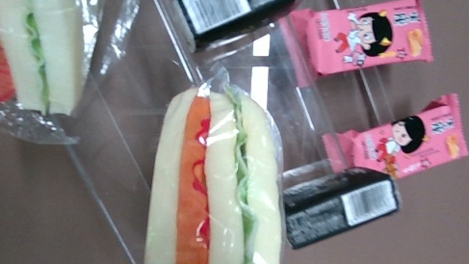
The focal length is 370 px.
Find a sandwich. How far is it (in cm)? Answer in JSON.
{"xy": [214, 238], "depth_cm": 13.2}
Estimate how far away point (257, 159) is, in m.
0.153
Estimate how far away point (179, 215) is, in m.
0.137
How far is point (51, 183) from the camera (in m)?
0.328
